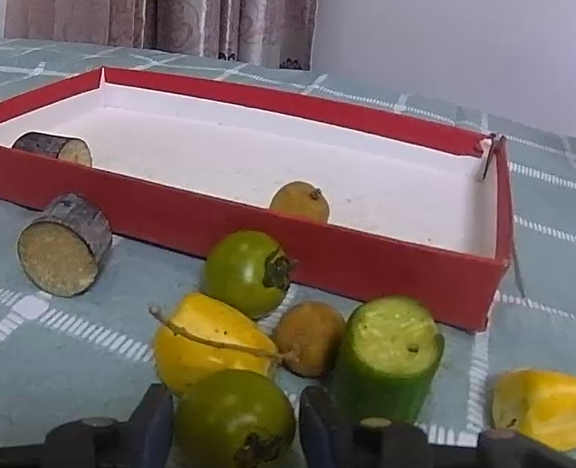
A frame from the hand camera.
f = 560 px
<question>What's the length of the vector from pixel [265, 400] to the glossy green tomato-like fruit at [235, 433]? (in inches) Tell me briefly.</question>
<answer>The distance of pixel [265, 400] from the glossy green tomato-like fruit at [235, 433] is about 0.5 in.</answer>
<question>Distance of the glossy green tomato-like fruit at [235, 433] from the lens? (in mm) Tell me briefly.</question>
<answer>In camera coordinates, the glossy green tomato-like fruit at [235, 433] has a depth of 142 mm.</answer>
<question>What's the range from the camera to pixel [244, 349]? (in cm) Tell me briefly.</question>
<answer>Pixel [244, 349] lies at roughly 17.9 cm from the camera.</answer>
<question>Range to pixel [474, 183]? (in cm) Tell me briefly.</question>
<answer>Seen from the camera, pixel [474, 183] lies at a depth of 37.9 cm.</answer>
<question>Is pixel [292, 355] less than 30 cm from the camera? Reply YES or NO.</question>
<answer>YES.</answer>
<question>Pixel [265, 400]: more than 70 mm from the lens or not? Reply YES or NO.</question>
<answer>YES.</answer>
